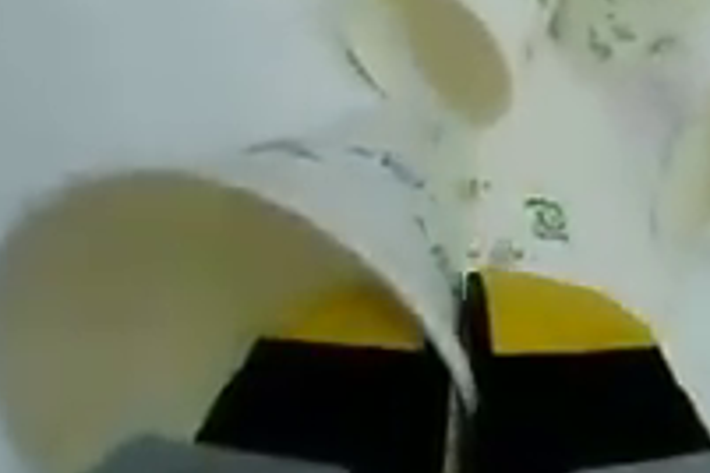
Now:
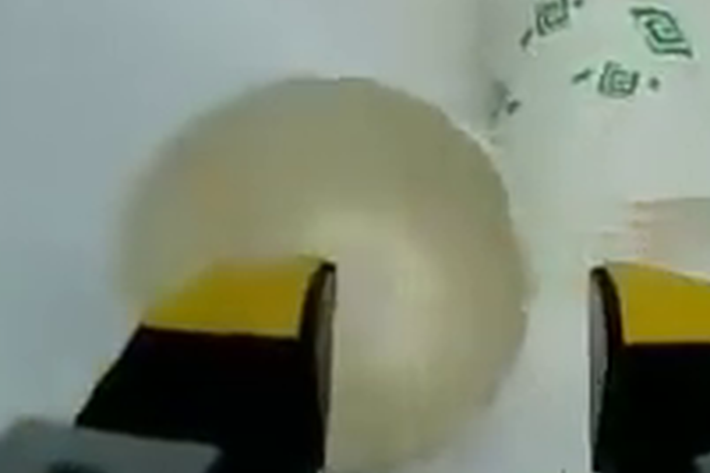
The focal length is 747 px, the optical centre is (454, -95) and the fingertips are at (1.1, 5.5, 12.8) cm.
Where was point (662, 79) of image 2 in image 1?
[541, 259]
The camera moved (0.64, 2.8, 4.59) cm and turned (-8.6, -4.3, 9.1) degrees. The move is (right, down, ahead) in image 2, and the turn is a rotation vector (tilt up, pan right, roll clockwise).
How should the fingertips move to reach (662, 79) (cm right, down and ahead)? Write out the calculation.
Same point in image 1: (541, 259)
Lens distortion: too large to triangulate
Depth: about 17.2 cm
Right of the camera: about 5.0 cm
Down from the camera: about 4.2 cm
Offset = (right, down, depth) - fingertips = (5.0, 4.2, 17.2) - (1.1, 5.5, 12.8) = (3.9, -1.3, 4.4) cm
Would the fingertips close on that exact spot? no
